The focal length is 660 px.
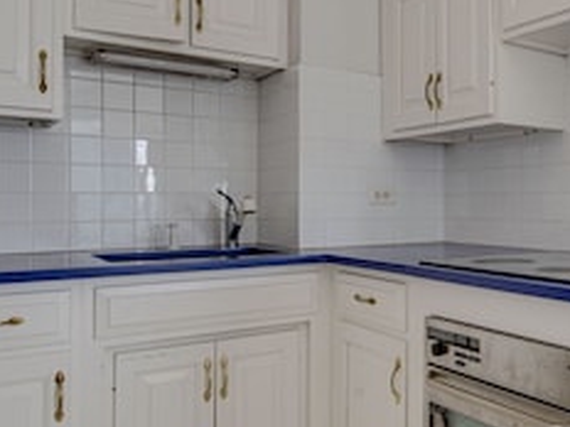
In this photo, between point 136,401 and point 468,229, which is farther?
point 468,229

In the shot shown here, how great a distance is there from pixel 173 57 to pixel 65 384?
4.02ft

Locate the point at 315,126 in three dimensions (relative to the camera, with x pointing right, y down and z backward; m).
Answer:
(0.15, -0.35, -2.70)

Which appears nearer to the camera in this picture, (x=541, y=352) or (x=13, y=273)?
(x=541, y=352)

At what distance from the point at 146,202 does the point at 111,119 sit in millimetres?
339

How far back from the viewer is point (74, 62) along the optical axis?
2745 millimetres

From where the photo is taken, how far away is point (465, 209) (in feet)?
9.16

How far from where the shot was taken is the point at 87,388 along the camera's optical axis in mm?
2211

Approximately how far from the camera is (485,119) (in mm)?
2187

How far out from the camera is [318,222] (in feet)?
8.81

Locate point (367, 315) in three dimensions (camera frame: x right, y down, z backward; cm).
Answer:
(29, 34, -225)

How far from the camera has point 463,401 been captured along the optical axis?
1.71 meters

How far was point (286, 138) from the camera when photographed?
9.08 ft

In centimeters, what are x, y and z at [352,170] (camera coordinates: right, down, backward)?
(30, -18, -276)

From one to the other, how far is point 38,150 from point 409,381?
1.58 m

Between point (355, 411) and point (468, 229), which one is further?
point (468, 229)

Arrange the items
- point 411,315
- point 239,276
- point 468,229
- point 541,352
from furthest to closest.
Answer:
point 468,229 > point 239,276 > point 411,315 > point 541,352

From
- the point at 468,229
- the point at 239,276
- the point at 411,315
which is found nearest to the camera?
the point at 411,315

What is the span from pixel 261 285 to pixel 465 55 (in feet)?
3.55

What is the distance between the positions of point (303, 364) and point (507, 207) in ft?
3.23

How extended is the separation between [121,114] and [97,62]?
0.20m

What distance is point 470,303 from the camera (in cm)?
170

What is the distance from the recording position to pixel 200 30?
2.61m
